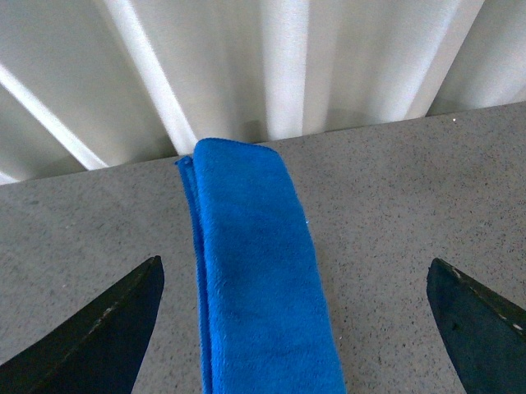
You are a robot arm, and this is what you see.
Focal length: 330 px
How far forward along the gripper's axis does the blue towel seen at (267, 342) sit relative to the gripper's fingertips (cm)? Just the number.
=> 5.9
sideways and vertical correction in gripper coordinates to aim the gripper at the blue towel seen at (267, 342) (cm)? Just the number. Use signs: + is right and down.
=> -0.6, 11.4
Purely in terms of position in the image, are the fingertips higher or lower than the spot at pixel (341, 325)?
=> higher
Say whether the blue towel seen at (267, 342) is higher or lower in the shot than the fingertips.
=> lower
